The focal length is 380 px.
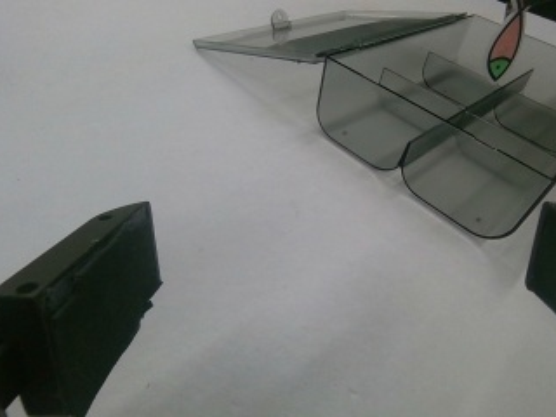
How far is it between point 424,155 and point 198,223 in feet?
0.358

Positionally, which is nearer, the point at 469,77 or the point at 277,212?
the point at 277,212

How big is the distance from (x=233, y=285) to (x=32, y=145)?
12.5 cm

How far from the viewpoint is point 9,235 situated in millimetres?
149

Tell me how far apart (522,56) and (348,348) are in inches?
10.72

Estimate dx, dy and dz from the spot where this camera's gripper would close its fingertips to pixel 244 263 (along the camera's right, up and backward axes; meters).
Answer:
(-0.030, -0.020, -0.041)

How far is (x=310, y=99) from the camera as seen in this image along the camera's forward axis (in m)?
0.251

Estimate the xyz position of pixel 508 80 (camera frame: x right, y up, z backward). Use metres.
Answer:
(0.184, 0.102, -0.288)

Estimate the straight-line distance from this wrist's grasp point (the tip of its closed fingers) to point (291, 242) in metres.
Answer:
0.054

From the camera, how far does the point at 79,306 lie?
0.064 m

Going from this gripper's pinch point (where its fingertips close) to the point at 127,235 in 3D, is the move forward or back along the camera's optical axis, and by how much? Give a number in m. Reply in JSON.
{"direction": "back", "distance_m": 0.034}

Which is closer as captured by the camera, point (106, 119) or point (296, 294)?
point (296, 294)

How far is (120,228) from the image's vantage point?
7.6cm

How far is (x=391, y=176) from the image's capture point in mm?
202

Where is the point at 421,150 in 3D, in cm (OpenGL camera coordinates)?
(6.8, 2.8, -17.5)

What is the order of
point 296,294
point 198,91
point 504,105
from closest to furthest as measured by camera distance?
point 296,294
point 198,91
point 504,105

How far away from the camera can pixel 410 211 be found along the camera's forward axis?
0.185 meters

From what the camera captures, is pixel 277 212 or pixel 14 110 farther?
pixel 14 110

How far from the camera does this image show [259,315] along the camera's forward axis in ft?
0.446

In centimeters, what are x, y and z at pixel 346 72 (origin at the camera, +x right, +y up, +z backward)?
(3.5, 6.9, -18.8)

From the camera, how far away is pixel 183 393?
0.115m

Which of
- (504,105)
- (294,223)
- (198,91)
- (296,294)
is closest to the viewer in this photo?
(296,294)

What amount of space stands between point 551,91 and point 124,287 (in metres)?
0.320

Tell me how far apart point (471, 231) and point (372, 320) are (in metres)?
0.075

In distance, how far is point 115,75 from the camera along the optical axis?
243 millimetres

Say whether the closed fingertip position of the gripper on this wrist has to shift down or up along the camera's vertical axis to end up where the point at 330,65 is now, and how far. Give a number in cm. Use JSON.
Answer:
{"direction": "up", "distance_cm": 7.6}

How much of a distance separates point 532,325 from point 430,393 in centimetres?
5.8
